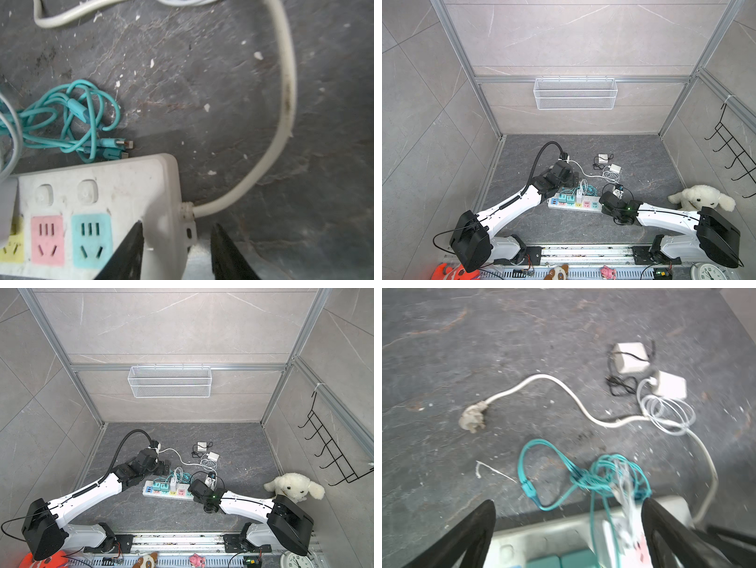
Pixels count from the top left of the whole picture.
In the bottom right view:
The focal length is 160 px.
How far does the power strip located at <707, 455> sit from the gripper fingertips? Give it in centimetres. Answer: 35.3 centimetres
